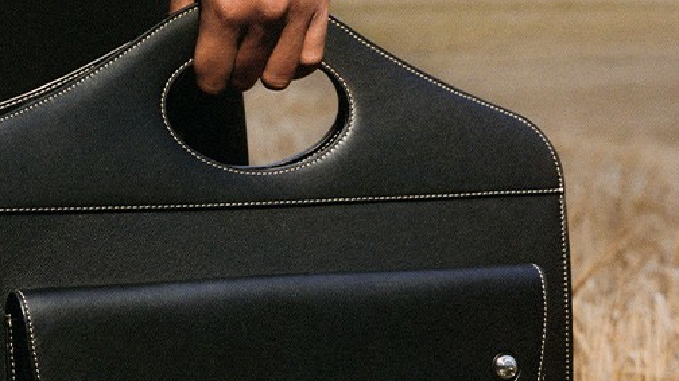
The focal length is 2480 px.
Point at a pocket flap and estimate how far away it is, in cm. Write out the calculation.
Location: (280, 353)
Edges: (31, 362), (543, 331)
Apparent span = sqrt((543 - 31)**2 + (362 - 331)**2) = 513 px
Real span ~ 26.8 cm
Depth = focal length * real span / apparent span = 2480 * 26.8 / 513 = 129.6 cm
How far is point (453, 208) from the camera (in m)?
1.35
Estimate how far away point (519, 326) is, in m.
1.35
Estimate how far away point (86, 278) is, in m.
1.27
